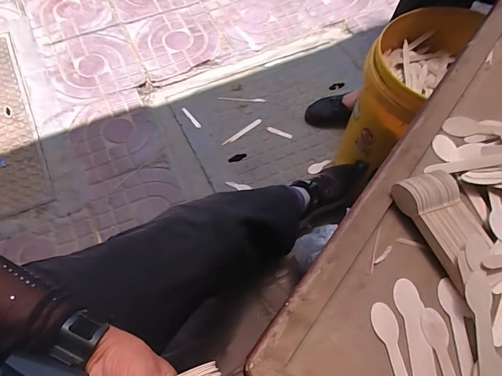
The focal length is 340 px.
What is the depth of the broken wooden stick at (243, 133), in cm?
105.2
